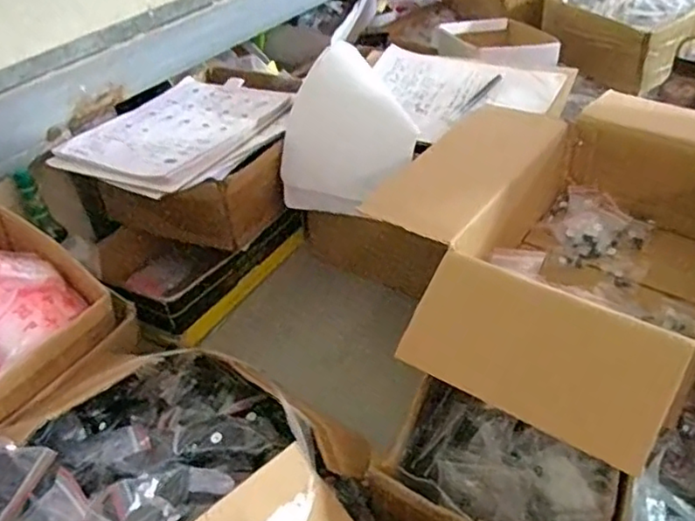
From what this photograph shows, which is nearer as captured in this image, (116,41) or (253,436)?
(253,436)

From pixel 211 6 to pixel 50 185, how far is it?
396mm

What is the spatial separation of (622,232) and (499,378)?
0.302 m

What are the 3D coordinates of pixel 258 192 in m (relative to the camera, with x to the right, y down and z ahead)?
(-0.127, -0.097, 0.895)

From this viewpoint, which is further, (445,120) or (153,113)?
(153,113)

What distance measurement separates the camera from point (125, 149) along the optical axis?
87.4cm

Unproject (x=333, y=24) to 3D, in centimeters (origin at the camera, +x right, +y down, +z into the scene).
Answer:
(-3.1, -53.3, 141.4)

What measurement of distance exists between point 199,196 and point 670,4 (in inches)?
36.04

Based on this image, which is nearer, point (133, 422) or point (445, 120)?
point (133, 422)

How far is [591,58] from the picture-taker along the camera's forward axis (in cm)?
117.9

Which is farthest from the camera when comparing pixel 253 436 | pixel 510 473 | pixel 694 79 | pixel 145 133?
pixel 694 79

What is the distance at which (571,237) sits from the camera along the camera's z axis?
0.805 metres

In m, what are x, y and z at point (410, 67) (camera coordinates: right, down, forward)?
(0.098, -0.300, 0.976)

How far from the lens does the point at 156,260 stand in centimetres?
97.7

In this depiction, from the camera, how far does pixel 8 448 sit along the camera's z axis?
0.561m

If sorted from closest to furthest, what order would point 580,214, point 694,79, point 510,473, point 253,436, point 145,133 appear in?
point 510,473
point 253,436
point 580,214
point 145,133
point 694,79

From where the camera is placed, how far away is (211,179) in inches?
32.79

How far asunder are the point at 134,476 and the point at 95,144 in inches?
20.44

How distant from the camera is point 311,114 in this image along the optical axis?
88.9 cm

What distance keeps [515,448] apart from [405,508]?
12.6cm

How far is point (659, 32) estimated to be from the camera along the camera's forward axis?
1.110 metres

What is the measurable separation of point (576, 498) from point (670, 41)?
35.62 inches

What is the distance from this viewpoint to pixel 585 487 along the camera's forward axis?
1.831ft
